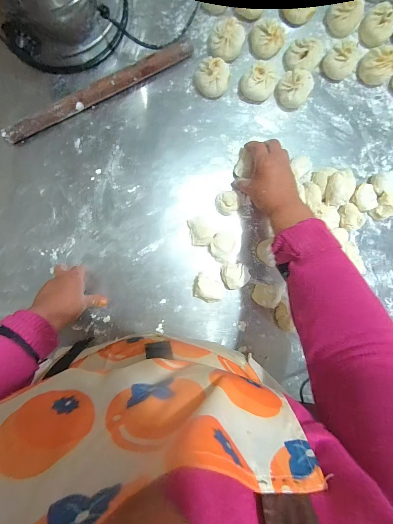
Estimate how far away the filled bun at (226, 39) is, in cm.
49.1
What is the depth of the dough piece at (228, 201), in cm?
50.9
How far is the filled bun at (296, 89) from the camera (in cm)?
49.8
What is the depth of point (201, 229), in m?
0.498
